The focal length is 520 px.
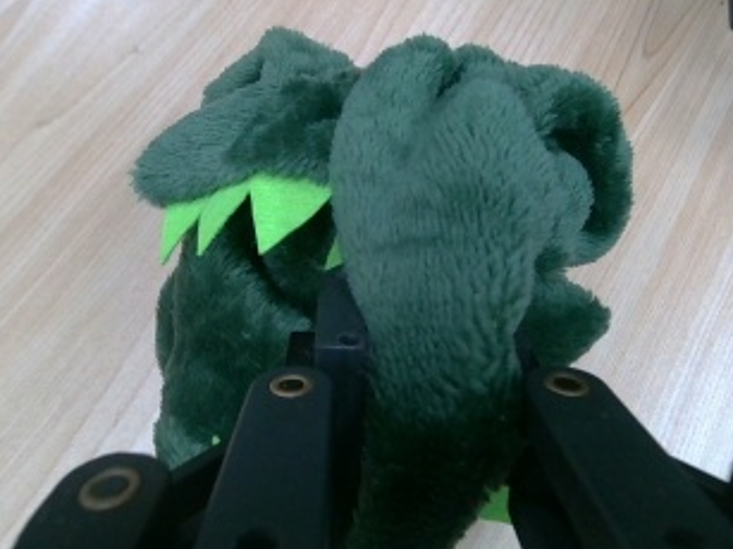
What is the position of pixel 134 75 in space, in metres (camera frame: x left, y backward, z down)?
(0.109, -0.238, -0.094)

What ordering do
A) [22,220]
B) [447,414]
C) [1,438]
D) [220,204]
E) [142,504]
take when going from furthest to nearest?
[22,220] → [1,438] → [220,204] → [447,414] → [142,504]

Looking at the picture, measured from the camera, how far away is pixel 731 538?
0.157 ft

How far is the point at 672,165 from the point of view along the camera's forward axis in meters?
0.246

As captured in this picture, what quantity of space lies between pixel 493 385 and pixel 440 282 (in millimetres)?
16

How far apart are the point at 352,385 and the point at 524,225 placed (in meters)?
0.034

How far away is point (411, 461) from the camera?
7.6cm

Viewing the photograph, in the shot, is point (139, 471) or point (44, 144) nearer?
point (139, 471)

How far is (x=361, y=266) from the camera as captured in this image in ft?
0.266

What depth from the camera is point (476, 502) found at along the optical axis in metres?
0.078

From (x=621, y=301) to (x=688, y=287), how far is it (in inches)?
1.24

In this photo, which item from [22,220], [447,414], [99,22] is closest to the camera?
[447,414]

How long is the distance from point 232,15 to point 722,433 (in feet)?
0.942

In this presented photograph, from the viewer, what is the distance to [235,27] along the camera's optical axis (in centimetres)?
24.7

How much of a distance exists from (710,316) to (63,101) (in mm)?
305

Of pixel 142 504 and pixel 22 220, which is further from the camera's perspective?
pixel 22 220

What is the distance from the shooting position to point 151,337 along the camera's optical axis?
0.210 metres

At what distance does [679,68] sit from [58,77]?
0.299 meters

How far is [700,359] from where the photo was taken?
0.224 meters

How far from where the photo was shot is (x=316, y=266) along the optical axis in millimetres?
101

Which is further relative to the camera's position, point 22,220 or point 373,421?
point 22,220

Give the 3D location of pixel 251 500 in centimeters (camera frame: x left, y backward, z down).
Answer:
(1.2, -5.1, 2.3)

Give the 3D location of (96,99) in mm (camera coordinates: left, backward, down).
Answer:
(125, -234, -81)
